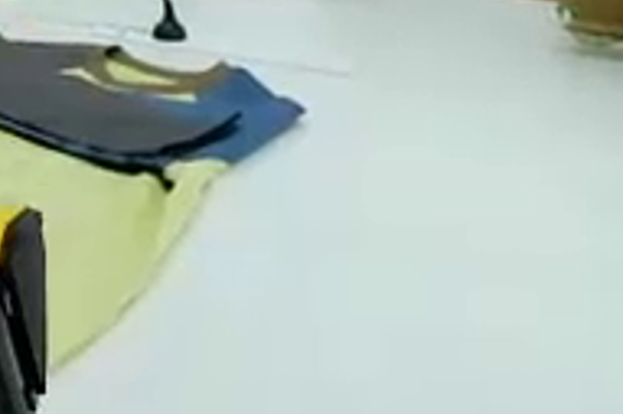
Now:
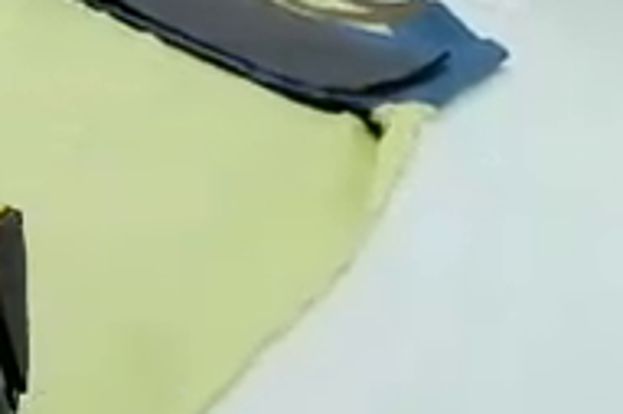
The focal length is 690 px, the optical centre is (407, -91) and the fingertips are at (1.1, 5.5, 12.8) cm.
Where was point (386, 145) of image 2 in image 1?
[173, 200]
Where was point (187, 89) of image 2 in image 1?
[4, 164]
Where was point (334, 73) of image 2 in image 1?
[134, 139]
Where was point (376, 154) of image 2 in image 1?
[164, 209]
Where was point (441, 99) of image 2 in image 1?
[236, 155]
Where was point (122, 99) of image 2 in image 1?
out of view
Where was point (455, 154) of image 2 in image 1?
[246, 205]
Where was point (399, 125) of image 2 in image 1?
[187, 181]
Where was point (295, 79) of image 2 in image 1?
[99, 148]
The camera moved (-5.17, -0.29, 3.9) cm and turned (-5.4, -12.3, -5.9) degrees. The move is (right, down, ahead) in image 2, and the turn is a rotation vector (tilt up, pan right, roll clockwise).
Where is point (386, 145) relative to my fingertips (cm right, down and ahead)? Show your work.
Same point in image 1: (173, 200)
Lens distortion: too large to triangulate
Depth ≈ 31.6 cm
Right of the camera ≈ -1.0 cm
Down from the camera ≈ 11.3 cm
From the fingertips = (right, down, depth) − fingertips = (-1.0, 11.3, 31.6) − (1.1, 5.5, 12.8) = (-2.1, 5.8, 18.8) cm
Would closing now pinch that exact spot? no
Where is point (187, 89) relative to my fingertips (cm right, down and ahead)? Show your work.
Same point in image 1: (4, 164)
Lens distortion: too large to triangulate
Depth ≈ 35.1 cm
Right of the camera ≈ -11.9 cm
Down from the camera ≈ 9.8 cm
From the fingertips = (right, down, depth) − fingertips = (-11.9, 9.8, 35.1) − (1.1, 5.5, 12.8) = (-13.0, 4.3, 22.3) cm
Would closing now pinch that exact spot? no
